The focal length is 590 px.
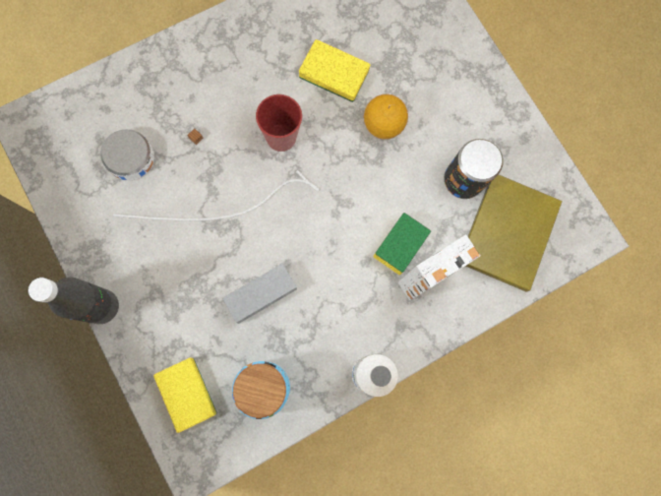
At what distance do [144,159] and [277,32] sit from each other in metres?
0.349

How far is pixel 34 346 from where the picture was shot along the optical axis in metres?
1.090

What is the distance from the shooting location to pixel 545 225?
1.027m

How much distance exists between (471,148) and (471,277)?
0.225 meters

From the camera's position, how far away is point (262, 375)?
0.870m

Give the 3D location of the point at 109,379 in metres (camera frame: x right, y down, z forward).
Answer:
(-0.527, 0.313, 1.395)

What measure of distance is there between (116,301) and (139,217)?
0.494ft

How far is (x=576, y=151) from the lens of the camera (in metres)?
1.879

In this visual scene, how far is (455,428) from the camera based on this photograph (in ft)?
5.565

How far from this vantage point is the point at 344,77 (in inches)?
41.76

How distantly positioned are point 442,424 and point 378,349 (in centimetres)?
81.6

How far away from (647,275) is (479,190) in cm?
109.8

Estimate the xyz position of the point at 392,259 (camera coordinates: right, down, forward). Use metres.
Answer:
(0.105, 0.019, 0.990)

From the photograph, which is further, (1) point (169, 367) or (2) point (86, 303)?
(1) point (169, 367)

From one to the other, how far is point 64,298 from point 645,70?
1.930 meters

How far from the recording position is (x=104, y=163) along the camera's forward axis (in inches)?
39.46

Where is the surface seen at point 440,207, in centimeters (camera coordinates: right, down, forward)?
(19.6, -7.3, 104.8)

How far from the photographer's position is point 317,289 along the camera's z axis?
1.010m

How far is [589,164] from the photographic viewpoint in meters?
1.872
